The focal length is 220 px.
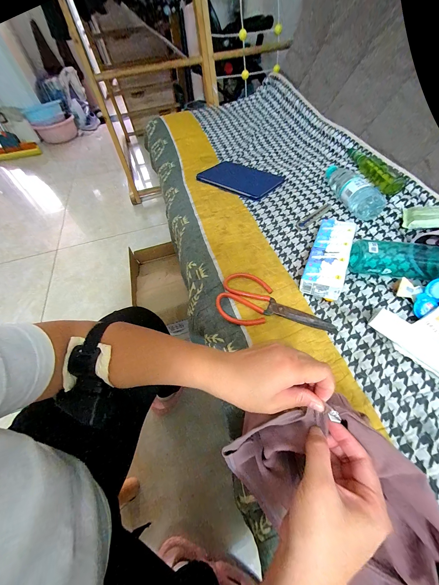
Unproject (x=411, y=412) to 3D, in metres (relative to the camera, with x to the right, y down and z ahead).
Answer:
(0.293, 0.183, 0.329)

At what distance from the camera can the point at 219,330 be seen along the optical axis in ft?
1.40

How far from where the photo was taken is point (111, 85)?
1.71 m

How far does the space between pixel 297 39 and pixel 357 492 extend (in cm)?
172.5

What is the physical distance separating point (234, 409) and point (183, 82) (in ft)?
6.98

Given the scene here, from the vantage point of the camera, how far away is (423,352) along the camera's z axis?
0.37 m

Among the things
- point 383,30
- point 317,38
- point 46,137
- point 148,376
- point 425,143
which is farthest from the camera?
point 46,137

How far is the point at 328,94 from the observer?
83.6 centimetres

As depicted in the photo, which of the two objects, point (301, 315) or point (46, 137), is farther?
point (46, 137)

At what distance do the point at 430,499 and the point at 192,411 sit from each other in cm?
60.8

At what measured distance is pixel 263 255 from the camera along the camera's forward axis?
1.632 ft

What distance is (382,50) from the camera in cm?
67.4

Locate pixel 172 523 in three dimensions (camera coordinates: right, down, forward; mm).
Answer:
(-120, 594, 555)

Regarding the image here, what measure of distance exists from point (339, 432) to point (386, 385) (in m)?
0.20

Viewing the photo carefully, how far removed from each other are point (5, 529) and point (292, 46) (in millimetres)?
1826

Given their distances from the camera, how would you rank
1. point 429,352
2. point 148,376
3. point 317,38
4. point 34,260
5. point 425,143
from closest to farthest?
point 148,376, point 429,352, point 425,143, point 317,38, point 34,260

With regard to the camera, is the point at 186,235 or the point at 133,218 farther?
the point at 133,218

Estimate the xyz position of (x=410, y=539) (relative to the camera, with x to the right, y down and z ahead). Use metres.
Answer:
(0.189, 0.245, 0.214)

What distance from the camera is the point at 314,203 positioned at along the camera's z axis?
60.4 centimetres

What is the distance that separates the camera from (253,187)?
2.234 feet

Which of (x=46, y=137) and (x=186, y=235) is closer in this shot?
(x=186, y=235)

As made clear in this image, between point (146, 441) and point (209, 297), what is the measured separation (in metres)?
0.51

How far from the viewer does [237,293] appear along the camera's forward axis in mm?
437
